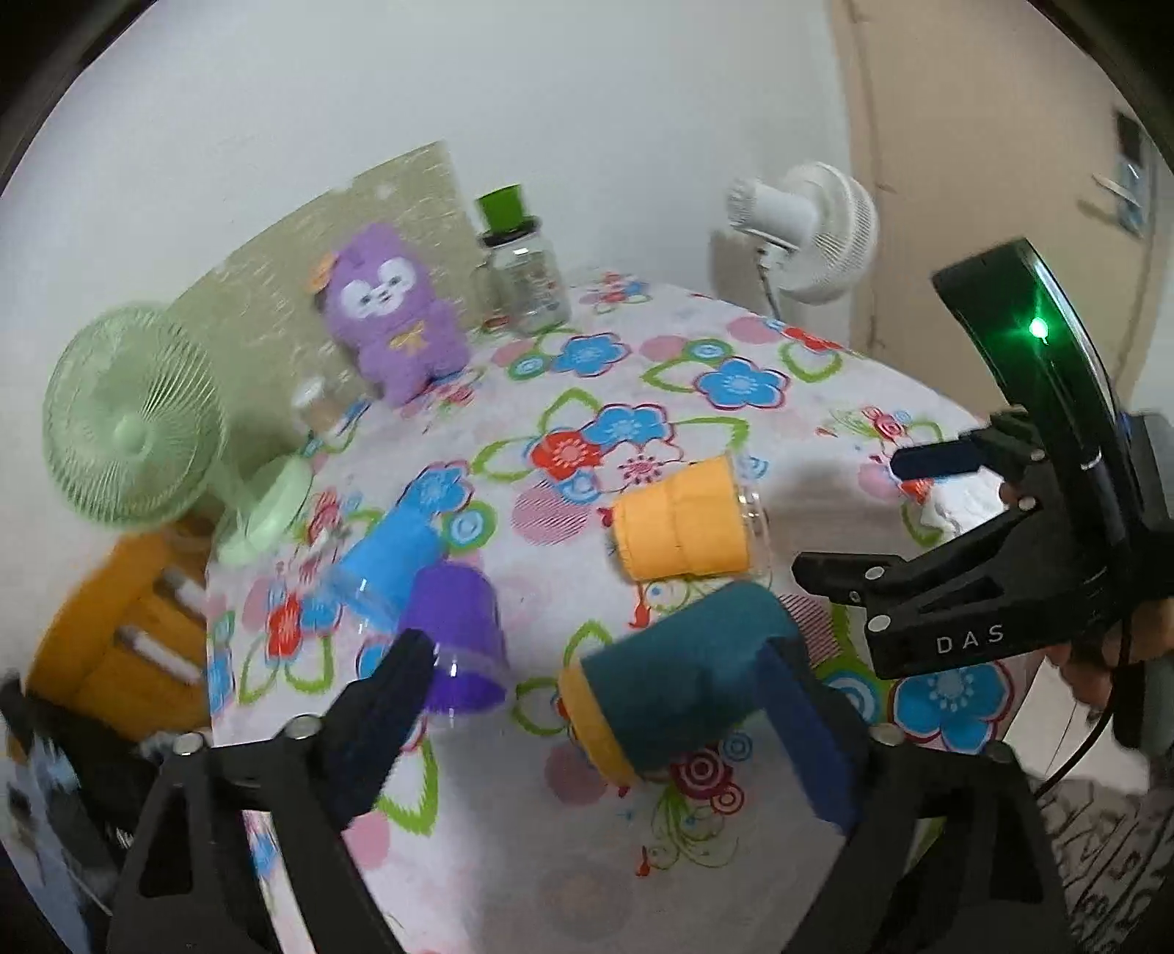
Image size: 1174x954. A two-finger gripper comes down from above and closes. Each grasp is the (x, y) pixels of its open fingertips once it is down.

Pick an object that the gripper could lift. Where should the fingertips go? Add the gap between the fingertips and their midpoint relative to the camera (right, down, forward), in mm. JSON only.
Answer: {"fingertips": [[604, 533], [759, 514]], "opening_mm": 90, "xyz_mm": [51, 7, 253]}

